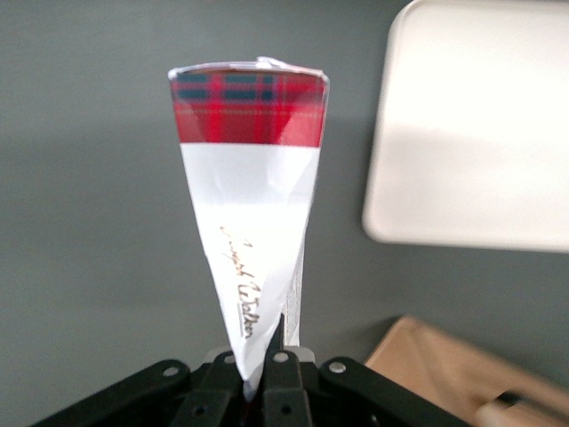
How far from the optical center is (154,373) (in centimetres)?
10.7

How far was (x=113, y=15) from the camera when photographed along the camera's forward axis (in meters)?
0.349

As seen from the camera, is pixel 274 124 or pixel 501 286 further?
pixel 501 286

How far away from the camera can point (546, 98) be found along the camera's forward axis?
0.377 meters

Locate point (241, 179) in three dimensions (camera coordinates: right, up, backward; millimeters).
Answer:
(-15, 12, -111)

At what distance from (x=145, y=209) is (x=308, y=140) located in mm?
364

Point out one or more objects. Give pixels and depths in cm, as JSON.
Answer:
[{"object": "thin red-edged cookie box", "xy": [253, 200], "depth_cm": 11.2}]

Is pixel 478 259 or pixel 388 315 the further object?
pixel 388 315

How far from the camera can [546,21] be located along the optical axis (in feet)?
1.148

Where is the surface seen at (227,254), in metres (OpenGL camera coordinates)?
(-0.019, -0.012, -0.112)

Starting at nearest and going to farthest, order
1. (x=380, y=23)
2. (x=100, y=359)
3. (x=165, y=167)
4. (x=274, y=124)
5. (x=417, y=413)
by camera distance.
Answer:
(x=417, y=413)
(x=274, y=124)
(x=380, y=23)
(x=165, y=167)
(x=100, y=359)

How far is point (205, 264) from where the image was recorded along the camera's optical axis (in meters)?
0.458

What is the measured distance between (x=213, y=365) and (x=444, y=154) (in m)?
0.374

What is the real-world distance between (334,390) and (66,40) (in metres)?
0.425

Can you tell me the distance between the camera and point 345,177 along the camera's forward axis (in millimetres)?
411

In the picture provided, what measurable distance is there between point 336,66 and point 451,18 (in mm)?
123

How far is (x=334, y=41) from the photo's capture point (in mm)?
357

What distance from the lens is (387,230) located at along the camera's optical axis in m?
0.437
